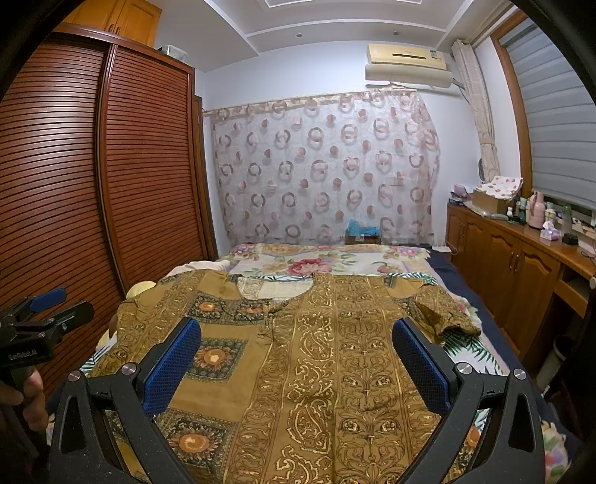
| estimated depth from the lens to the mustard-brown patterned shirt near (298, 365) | 0.31 m. |
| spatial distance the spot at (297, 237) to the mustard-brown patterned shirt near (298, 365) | 2.05 m. |
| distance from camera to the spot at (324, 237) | 2.28 m. |
